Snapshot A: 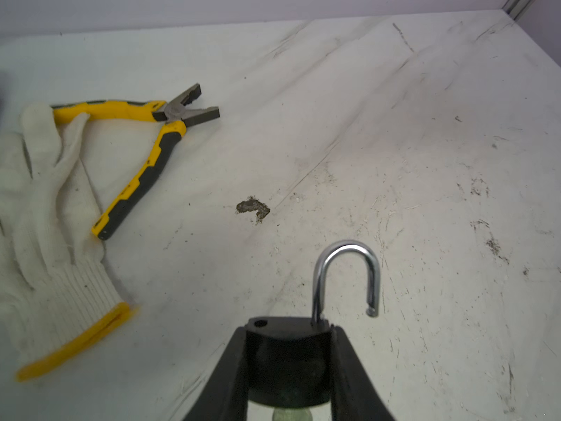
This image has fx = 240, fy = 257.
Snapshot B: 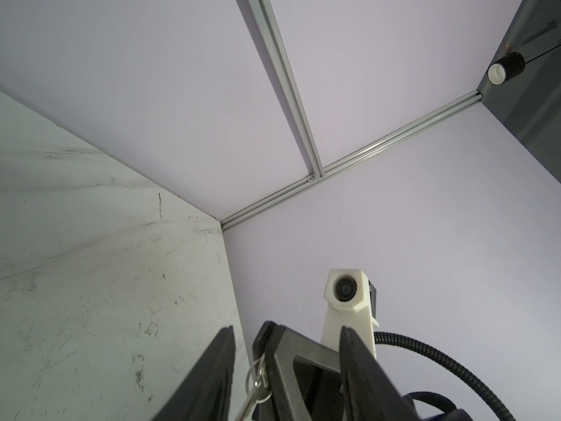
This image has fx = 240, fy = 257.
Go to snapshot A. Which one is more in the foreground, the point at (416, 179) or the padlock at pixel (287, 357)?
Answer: the padlock at pixel (287, 357)
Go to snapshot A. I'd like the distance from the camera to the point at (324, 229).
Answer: roughly 22.9 cm
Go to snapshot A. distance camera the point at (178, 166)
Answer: roughly 24.2 cm
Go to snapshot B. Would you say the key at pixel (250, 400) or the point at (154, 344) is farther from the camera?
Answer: the point at (154, 344)
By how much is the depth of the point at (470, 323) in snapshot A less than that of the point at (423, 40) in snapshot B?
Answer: 30.8 cm
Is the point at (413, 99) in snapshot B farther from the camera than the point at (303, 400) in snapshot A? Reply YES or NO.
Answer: YES
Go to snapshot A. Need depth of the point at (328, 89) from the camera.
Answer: roughly 30.7 cm
